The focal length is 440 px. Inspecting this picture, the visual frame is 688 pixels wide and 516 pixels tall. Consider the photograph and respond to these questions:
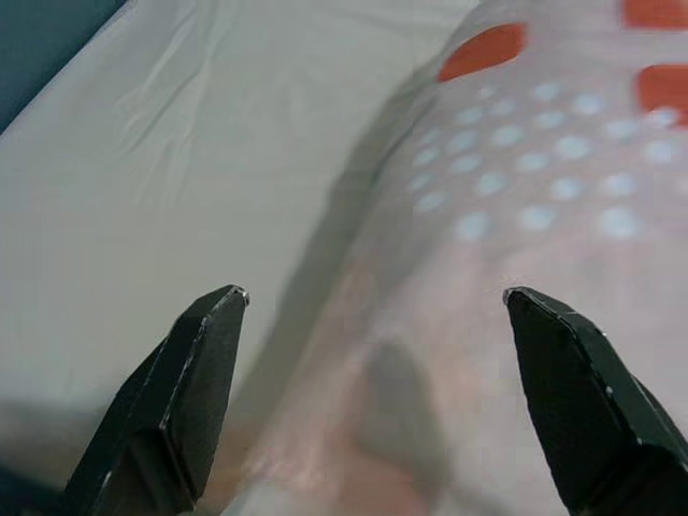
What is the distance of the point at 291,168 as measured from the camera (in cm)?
38.2

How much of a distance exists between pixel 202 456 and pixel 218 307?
0.094ft

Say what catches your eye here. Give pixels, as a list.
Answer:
- dotted fabric [515, 215]

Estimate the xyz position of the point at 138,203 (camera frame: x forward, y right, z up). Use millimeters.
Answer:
(344, -166, 42)

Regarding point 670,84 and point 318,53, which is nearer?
point 670,84

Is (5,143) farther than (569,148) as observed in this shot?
Yes

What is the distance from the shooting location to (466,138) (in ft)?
0.73

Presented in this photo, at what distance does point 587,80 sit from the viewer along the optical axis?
0.728 ft

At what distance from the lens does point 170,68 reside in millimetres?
512

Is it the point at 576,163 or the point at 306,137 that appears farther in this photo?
the point at 306,137

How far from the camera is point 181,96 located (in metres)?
0.47

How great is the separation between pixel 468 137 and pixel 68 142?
1.197 feet

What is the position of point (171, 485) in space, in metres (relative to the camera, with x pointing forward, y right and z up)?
(0.072, -0.030, -0.038)

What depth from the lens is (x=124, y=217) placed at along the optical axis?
1.091ft

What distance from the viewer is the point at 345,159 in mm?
393

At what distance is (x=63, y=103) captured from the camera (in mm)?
441

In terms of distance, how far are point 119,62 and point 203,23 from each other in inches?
6.01

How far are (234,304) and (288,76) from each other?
465mm
